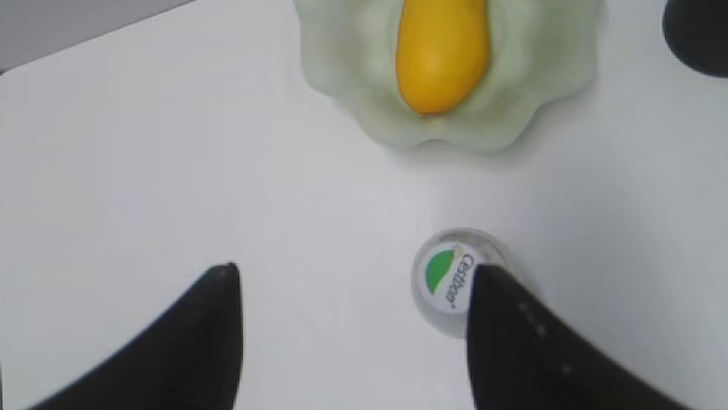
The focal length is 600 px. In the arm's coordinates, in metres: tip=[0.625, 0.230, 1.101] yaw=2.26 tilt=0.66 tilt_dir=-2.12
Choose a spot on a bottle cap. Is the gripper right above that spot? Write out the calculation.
Bottle cap: pixel (451, 280)
Where the gripper would land: (429, 303)
Gap right in the picture ≈ 0.010 m
Gap up in the picture ≈ 0.010 m
Picture right, in the arm's axes = (cos(yaw), sin(yaw)) = (cos(2.26), sin(2.26)) = (-0.636, 0.772)
Picture up, in the arm's axes = (-sin(yaw), cos(yaw)) = (-0.772, -0.636)
Move = gap right · picture right + gap up · picture up = 0.010 · (-0.636, 0.772) + 0.010 · (-0.772, -0.636) = (-0.014, 0.001) m
Goal = tip + move = (0.625, 0.230) + (-0.014, 0.001) = (0.611, 0.231) m
Length of the move = √((-0.014)² + 0.001²) = 0.014 m
Lined up (within 0.02 m)? 0.014 < 0.02, so yes
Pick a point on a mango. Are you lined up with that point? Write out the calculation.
Mango: pixel (442, 28)
Where the gripper would land: (429, 303)
Gap right in the picture ≈ 0.001 m
Gap up in the picture ≈ 0.184 m
Picture right, in the arm's axes = (cos(yaw), sin(yaw)) = (cos(2.26), sin(2.26)) = (-0.636, 0.772)
Picture up, in the arm's axes = (-sin(yaw), cos(yaw)) = (-0.772, -0.636)
Move = gap right · picture right + gap up · picture up = 0.001 · (-0.636, 0.772) + 0.184 · (-0.772, -0.636) = (-0.143, -0.116) m
Goal = tip + move = (0.625, 0.230) + (-0.143, -0.116) = (0.482, 0.114) m
Length of the move = √((-0.143)² + (-0.116)²) = 0.184 m
Lined up (within 0.02 m)? 0.184 ≥ 0.02, so no
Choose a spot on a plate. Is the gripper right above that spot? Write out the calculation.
Plate: pixel (339, 12)
Where the gripper would land: (429, 303)
Gap right in the picture ≈ -0.078 m
Gap up in the picture ≈ 0.216 m
Picture right, in the arm's axes = (cos(yaw), sin(yaw)) = (cos(2.26), sin(2.26)) = (-0.636, 0.772)
Picture up, in the arm's axes = (-sin(yaw), cos(yaw)) = (-0.772, -0.636)
Move = gap right · picture right + gap up · picture up = -0.078 · (-0.636, 0.772) + 0.216 · (-0.772, -0.636) = (-0.117, -0.198) m
Goal = tip + move = (0.625, 0.230) + (-0.117, -0.198) = (0.508, 0.032) m
Length of the move = √((-0.117)² + (-0.198)²) = 0.230 m
Lined up (within 0.02 m)? 0.230 ≥ 0.02, so no
